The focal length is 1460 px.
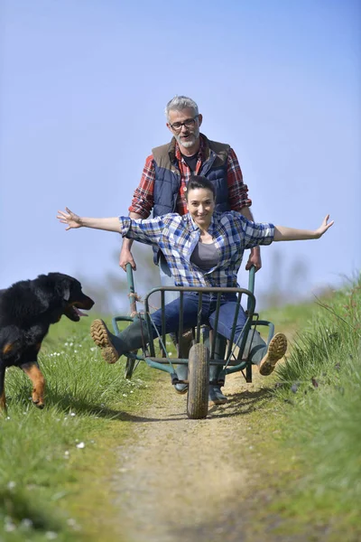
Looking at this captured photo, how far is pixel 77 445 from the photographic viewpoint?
8.19 meters

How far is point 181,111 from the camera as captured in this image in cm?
1144

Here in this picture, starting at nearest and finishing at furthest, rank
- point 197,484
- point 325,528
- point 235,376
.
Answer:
point 325,528
point 197,484
point 235,376

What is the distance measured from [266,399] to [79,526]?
17.1ft

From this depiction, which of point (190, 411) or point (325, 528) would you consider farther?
point (190, 411)

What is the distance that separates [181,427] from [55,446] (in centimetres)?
204

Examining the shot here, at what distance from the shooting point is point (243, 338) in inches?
406

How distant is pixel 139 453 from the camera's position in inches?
330

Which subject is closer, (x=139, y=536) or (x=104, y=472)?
(x=139, y=536)

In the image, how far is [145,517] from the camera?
245 inches

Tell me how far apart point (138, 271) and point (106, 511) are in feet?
93.8

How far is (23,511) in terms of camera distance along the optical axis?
5.92 metres

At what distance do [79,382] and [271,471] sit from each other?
3999mm

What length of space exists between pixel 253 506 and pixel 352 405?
2.95 feet

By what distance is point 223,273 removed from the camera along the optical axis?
426 inches

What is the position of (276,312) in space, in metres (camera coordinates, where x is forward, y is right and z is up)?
(22.61, 1.49, -0.64)

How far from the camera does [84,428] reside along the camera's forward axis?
8953 millimetres

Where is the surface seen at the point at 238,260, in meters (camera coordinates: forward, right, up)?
(11.02, 0.44, 0.08)

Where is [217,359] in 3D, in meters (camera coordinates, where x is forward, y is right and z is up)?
(11.01, 0.28, -0.66)

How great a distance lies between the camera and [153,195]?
12.2m

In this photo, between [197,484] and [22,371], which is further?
[22,371]

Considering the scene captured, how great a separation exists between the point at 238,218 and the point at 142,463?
344 cm

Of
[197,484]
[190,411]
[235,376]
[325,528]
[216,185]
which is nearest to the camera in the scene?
[325,528]
